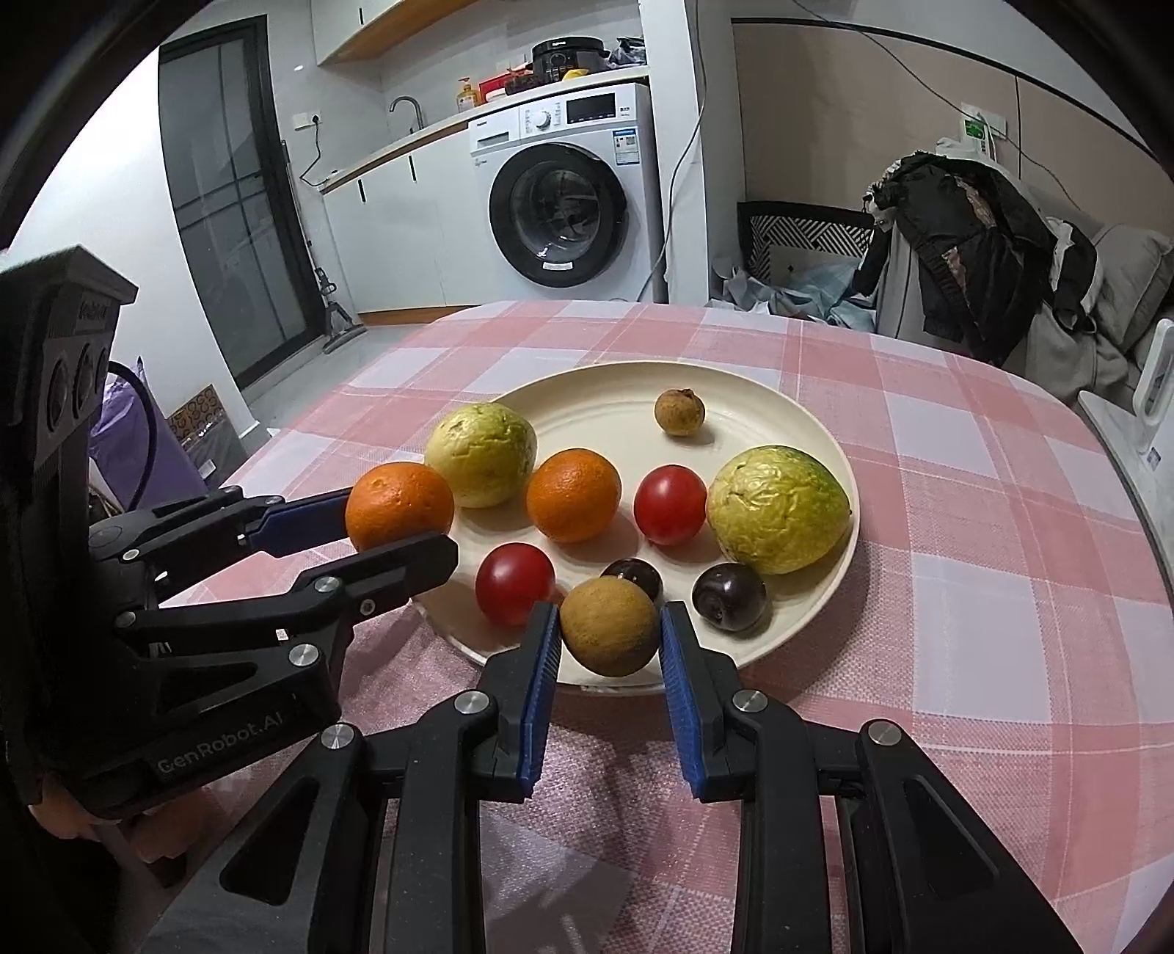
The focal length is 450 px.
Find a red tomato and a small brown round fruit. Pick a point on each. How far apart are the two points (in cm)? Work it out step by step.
Red tomato: at (668, 503), depth ≈ 17.3 cm
Small brown round fruit: at (610, 626), depth ≈ 11.2 cm
Offset in the image plane ≈ 3.9 cm
Depth offset = 17.3 - 11.2 = 6.1 cm
Distance = sqrt(offset in the image plane^2 + depth offset^2) = sqrt(3.9^2 + 6.1^2) = 7.2 cm
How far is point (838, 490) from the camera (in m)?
0.15
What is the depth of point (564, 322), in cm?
39.8
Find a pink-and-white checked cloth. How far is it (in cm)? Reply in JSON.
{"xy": [954, 470], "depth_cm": 20.8}
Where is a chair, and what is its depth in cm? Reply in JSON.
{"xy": [902, 284], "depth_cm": 79.3}
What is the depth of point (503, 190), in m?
1.14
